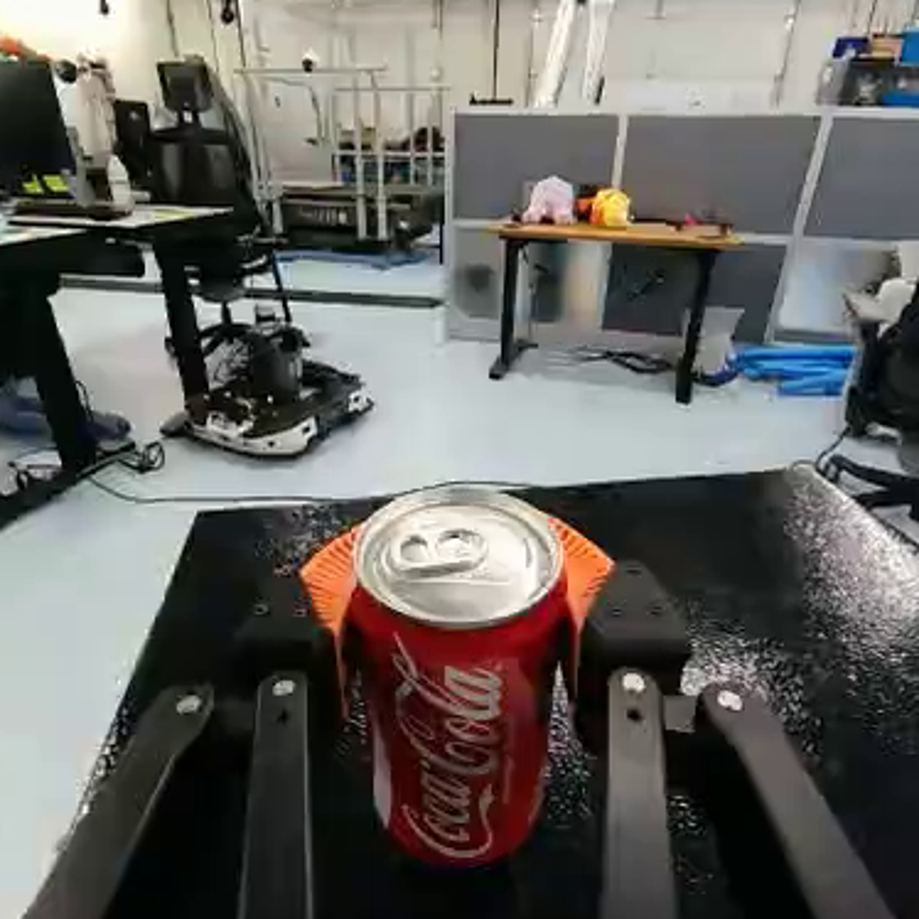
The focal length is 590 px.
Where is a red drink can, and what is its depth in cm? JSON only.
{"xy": [460, 573], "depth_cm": 15.3}
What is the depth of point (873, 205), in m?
2.640
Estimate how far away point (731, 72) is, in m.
6.418
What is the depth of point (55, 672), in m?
1.257
